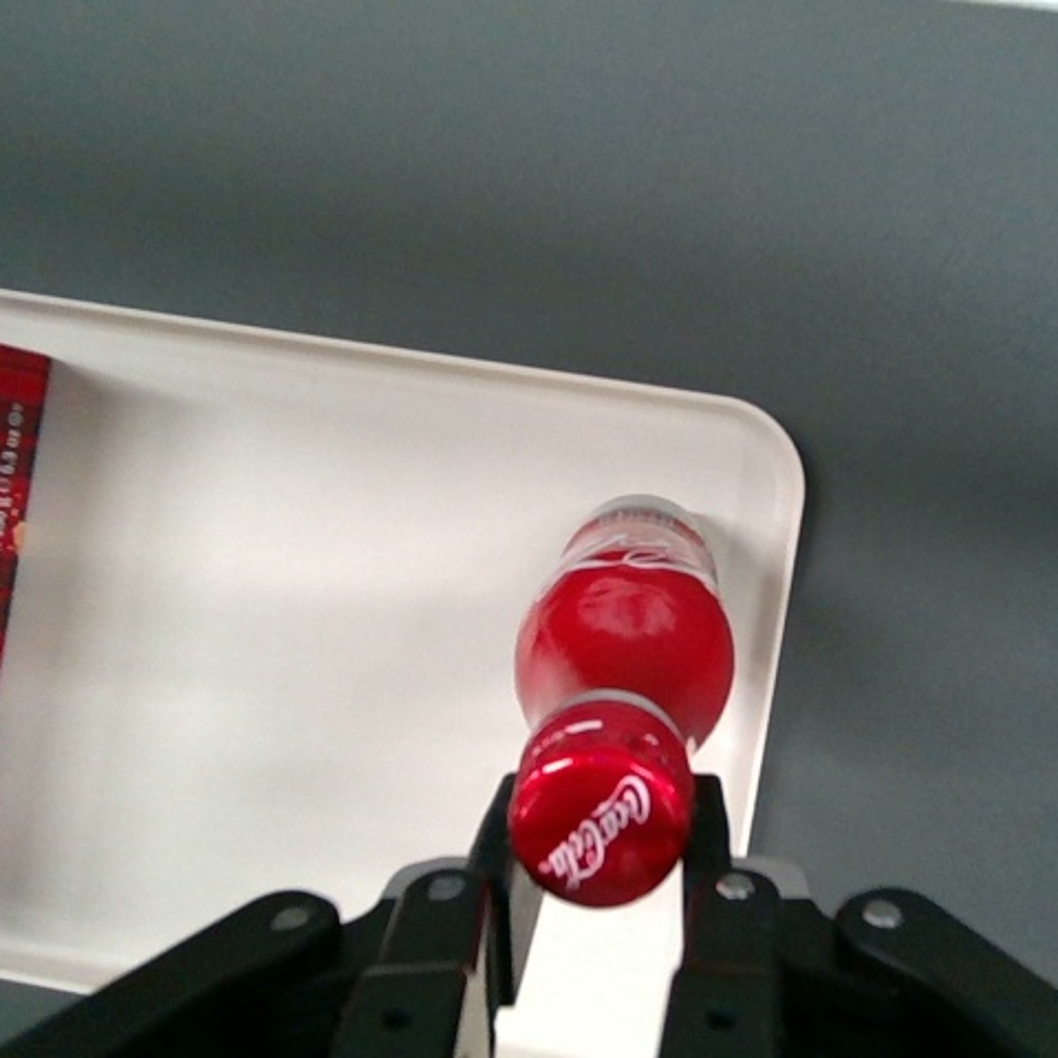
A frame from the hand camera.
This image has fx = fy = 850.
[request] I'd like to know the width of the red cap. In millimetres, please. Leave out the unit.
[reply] 26
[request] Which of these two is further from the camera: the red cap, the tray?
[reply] tray
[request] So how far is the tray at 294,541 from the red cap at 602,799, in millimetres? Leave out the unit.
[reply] 255
